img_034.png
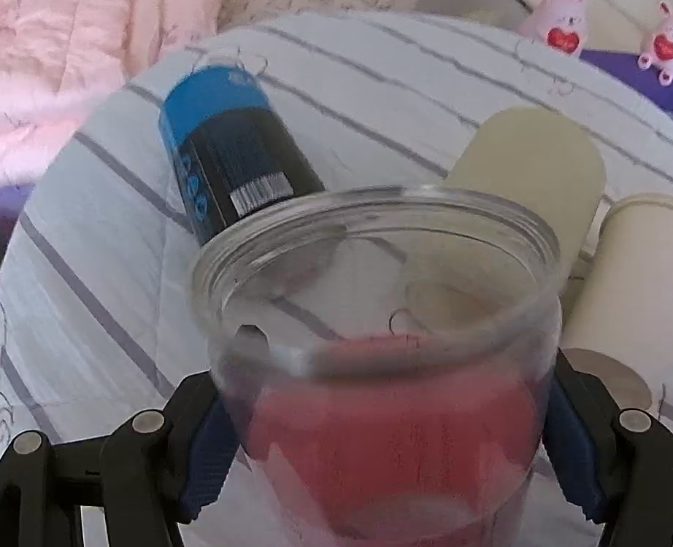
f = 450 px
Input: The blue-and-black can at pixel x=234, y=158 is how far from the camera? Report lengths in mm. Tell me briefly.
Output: Maybe 183 millimeters.
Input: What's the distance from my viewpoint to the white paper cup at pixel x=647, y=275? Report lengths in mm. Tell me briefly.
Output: 160 millimeters or so.
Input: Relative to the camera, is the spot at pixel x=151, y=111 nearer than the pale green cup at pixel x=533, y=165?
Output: No.
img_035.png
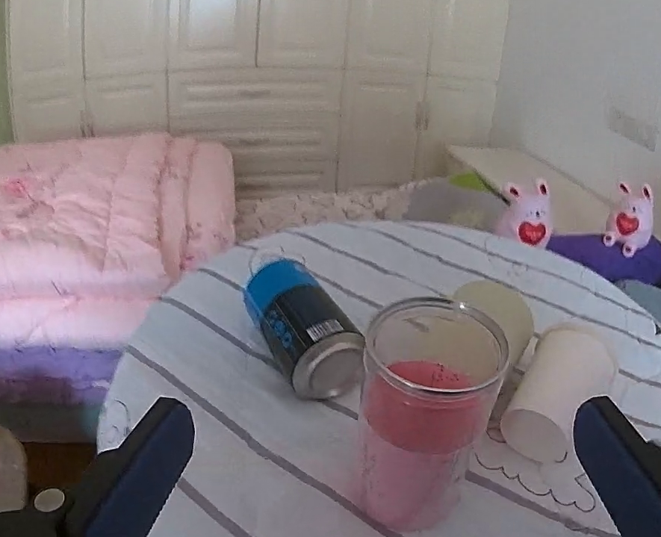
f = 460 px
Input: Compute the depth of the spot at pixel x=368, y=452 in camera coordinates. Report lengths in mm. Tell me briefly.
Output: About 224 millimeters.
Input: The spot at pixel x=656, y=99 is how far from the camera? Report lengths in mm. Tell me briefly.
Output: Roughly 1126 millimeters.
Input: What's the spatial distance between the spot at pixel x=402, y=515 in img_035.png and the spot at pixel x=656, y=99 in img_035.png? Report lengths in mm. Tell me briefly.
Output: Straight line: 1496 millimeters.
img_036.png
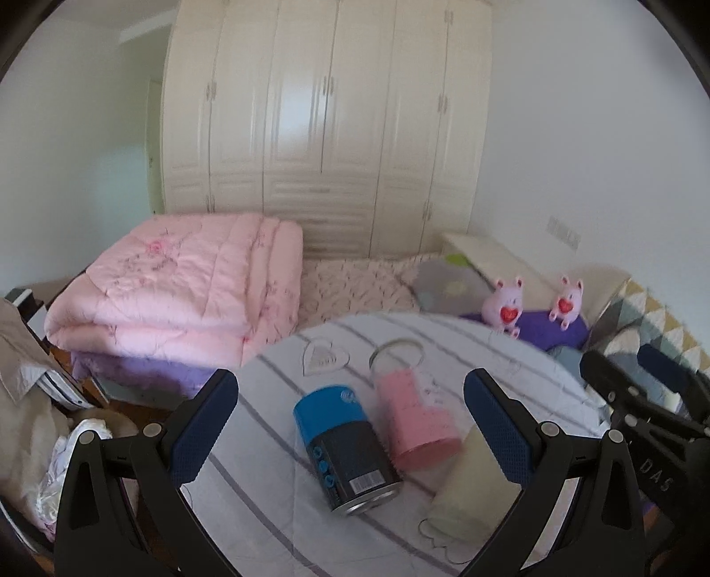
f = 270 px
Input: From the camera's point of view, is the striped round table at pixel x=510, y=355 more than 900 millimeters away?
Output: No.
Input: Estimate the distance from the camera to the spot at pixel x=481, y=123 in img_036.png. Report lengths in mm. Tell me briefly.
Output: About 1582 millimeters.
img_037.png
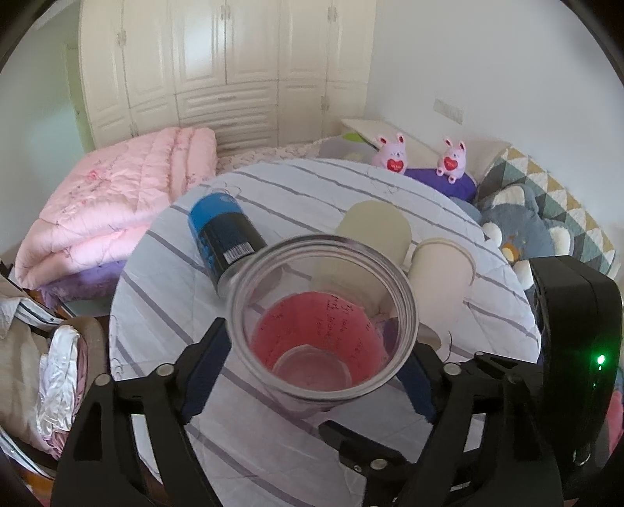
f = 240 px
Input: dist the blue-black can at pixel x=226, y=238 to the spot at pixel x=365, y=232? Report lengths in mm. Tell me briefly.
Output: Approximately 122 millimeters.
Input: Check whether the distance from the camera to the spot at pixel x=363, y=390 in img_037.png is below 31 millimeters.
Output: No.
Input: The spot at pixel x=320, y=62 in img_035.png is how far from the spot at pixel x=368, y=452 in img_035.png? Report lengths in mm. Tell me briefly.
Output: Looks like 1948 millimeters.
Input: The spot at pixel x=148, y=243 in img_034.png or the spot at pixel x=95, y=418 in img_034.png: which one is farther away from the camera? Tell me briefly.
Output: Looks like the spot at pixel x=148, y=243 in img_034.png.
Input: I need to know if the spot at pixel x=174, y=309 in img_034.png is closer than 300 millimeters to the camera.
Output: Yes.
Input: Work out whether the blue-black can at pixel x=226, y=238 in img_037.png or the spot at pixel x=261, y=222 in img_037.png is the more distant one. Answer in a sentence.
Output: The spot at pixel x=261, y=222 in img_037.png is more distant.
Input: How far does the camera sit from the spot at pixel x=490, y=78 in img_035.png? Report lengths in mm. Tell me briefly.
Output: Around 2049 millimeters.
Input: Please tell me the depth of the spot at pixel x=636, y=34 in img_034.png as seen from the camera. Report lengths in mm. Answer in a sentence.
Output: It's 990 millimeters away.
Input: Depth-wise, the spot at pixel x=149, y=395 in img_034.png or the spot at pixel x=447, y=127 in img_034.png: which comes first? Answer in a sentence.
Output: The spot at pixel x=149, y=395 in img_034.png is nearer the lens.
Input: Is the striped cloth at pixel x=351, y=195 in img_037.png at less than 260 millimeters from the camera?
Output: No.
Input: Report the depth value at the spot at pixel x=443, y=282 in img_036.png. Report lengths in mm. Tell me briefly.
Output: Depth: 1196 millimeters.
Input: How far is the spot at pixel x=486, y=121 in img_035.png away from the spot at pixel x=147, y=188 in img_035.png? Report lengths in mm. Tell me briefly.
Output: Straight line: 1725 millimeters.
